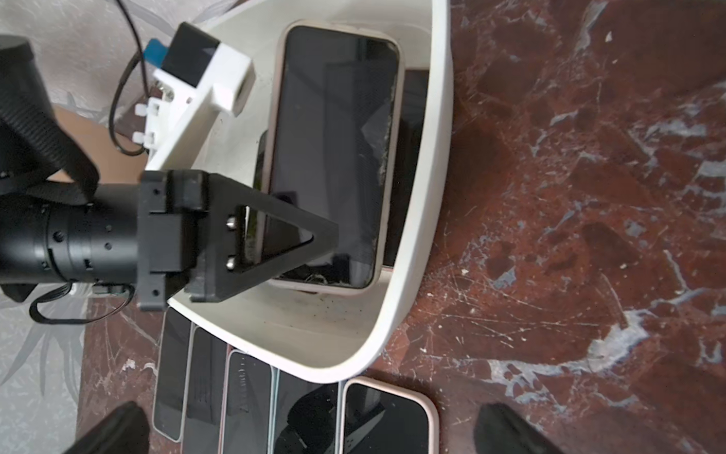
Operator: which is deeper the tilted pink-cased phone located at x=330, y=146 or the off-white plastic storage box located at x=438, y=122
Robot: The tilted pink-cased phone
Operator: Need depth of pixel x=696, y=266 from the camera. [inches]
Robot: 8.0 inches
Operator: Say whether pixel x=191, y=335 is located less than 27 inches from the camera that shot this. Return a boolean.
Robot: True
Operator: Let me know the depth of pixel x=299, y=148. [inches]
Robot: 9.9 inches
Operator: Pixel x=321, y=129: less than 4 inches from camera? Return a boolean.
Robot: False
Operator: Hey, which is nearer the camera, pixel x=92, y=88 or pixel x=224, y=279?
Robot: Pixel x=224, y=279
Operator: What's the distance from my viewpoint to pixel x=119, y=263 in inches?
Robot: 6.7 inches
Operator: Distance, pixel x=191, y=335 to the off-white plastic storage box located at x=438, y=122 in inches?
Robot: 15.0 inches
